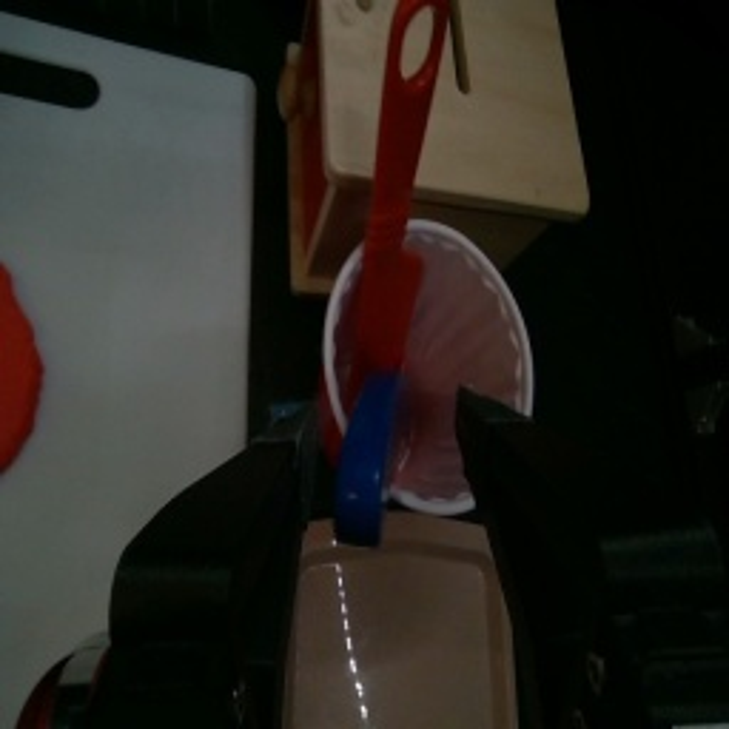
The depth at the surface at <109, 699> is 6.6cm.
From the viewpoint of this photo, the surface at <249, 192> is 29.3cm away.
The camera is separated from the surface at <277, 232> by 29.4cm.
The Euclidean distance from the surface at <531, 197> to the surface at <129, 192> measures 23.0cm.
The distance from the camera to the surface at <531, 197> is 21.7cm.
